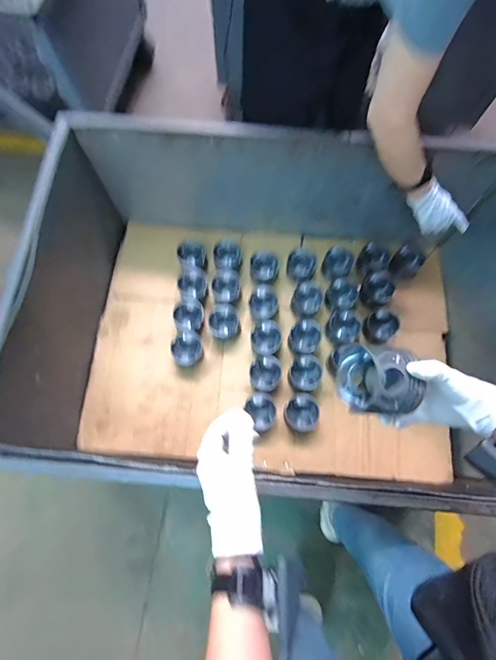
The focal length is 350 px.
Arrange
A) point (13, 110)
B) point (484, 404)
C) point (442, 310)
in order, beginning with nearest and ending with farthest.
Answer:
point (484, 404) < point (13, 110) < point (442, 310)

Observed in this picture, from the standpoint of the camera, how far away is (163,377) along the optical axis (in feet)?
3.382

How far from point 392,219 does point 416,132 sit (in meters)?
0.434

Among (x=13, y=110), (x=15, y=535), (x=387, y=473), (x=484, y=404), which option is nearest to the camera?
(x=484, y=404)

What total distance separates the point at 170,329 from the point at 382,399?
76.7 cm

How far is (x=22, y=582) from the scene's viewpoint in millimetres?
1376

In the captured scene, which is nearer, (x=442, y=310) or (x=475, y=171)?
(x=475, y=171)

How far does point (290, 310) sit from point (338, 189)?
368 millimetres

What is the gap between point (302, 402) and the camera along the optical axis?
0.925m

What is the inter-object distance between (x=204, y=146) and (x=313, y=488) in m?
0.773

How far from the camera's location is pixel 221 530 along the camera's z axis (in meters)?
0.392

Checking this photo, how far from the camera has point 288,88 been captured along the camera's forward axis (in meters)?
0.912

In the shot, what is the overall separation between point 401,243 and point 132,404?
0.948 m

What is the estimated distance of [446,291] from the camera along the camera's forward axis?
101.6 centimetres

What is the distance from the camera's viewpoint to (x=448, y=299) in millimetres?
1010

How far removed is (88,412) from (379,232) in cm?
102.5

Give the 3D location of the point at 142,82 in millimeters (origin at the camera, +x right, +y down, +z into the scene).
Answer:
(-508, -1190, 1703)

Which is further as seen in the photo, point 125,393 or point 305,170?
point 125,393

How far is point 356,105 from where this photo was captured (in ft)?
2.762

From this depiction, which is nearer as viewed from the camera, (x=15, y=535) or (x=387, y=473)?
(x=387, y=473)

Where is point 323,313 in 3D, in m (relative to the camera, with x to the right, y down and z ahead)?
(0.222, -0.048, 1.034)

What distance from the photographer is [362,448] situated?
958mm

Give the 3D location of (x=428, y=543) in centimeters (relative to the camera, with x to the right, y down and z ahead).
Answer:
(57.5, 68.1, 113.1)
